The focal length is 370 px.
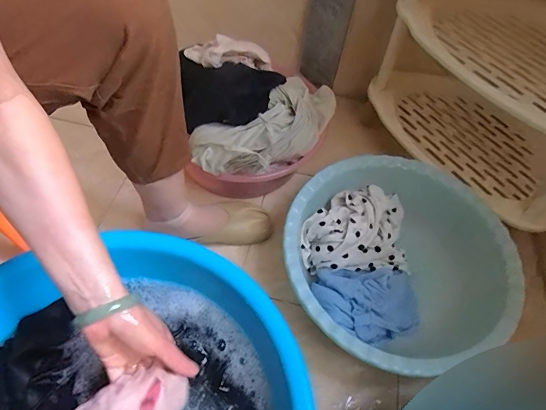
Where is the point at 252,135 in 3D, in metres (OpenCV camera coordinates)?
(-0.034, -0.116, 0.611)

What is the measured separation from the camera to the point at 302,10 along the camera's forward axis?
0.805 metres

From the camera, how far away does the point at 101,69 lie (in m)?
0.358

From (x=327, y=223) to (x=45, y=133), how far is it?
0.426 m

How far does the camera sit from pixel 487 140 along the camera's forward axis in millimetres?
810

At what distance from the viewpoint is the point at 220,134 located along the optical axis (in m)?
0.632

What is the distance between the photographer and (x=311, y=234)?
63.4cm

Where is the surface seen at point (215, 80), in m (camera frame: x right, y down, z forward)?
(-0.104, -0.226, 0.665)

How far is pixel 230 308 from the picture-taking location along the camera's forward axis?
551mm

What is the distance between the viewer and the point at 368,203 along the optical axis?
2.111ft

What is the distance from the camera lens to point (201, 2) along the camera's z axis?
2.719 feet

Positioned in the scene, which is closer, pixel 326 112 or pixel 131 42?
pixel 131 42

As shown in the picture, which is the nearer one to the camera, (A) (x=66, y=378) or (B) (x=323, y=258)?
(A) (x=66, y=378)

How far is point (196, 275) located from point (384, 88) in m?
0.584

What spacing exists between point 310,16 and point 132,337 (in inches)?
28.93

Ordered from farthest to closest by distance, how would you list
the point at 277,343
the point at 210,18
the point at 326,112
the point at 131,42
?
the point at 210,18
the point at 326,112
the point at 277,343
the point at 131,42

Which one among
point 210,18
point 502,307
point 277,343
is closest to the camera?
point 277,343

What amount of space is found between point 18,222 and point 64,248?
1.84 inches

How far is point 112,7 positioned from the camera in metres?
0.328

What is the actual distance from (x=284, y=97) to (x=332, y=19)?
0.257m

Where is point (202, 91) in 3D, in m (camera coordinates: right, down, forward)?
(-0.130, -0.212, 0.683)

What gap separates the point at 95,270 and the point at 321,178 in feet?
1.372
